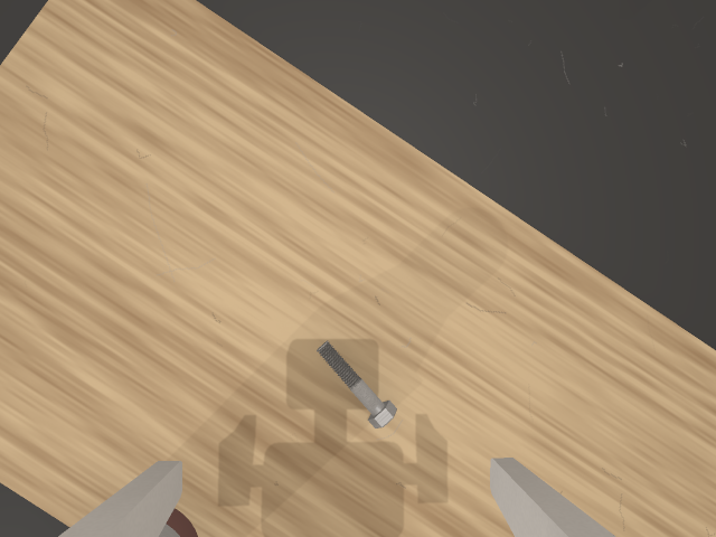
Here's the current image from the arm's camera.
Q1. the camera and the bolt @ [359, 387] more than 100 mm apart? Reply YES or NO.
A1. YES.

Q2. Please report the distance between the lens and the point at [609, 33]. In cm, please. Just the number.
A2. 25.8

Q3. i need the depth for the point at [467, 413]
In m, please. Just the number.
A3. 0.246

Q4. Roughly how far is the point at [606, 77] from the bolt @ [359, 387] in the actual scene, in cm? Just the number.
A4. 20.7

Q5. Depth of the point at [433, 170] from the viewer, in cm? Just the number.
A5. 25.0

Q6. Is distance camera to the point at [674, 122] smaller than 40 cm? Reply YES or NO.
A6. YES.

